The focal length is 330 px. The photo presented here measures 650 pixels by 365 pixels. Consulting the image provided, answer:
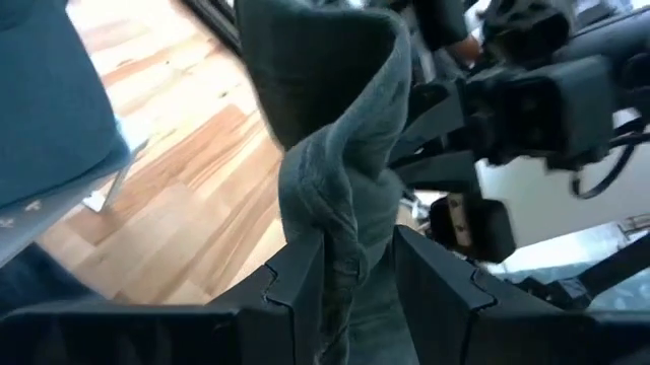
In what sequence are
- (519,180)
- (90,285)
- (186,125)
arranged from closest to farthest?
(90,285), (519,180), (186,125)

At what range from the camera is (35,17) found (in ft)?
0.543

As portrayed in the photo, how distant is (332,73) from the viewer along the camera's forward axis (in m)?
0.135

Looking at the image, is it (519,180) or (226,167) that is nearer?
(519,180)

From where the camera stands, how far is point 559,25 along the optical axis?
0.236 meters

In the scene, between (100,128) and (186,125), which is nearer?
(100,128)

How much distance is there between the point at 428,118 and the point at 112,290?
325 millimetres

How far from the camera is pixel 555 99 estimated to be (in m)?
0.171

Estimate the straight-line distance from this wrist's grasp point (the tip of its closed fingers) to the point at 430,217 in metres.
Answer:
0.173

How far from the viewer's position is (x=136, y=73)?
433mm

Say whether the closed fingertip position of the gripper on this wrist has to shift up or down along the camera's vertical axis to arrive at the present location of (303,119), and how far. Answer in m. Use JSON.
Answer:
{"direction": "up", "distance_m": 0.051}

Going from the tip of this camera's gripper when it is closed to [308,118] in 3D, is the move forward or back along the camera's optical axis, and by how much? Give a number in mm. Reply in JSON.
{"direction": "forward", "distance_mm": 47}

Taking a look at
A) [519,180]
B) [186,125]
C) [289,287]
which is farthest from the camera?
[186,125]

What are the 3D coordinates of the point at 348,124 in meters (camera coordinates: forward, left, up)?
(0.102, -0.007, 0.019)

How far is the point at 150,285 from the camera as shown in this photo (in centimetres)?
33.7

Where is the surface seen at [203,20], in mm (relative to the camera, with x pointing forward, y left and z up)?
(557, 211, 281)

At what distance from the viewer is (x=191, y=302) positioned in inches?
13.95

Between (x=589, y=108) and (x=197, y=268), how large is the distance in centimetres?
37.6

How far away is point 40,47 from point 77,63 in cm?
1.9

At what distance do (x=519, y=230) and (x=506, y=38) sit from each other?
0.831 ft

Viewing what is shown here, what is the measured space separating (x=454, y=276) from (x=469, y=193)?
158 mm

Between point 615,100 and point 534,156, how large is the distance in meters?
0.063

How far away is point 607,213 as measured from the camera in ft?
1.180

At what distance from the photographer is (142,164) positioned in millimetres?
386

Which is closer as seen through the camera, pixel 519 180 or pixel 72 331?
pixel 72 331

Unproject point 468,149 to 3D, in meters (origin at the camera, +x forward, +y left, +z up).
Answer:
(0.212, -0.091, 0.023)

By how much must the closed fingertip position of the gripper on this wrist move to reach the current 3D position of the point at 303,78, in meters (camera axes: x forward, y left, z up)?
(0.031, 0.020, 0.065)
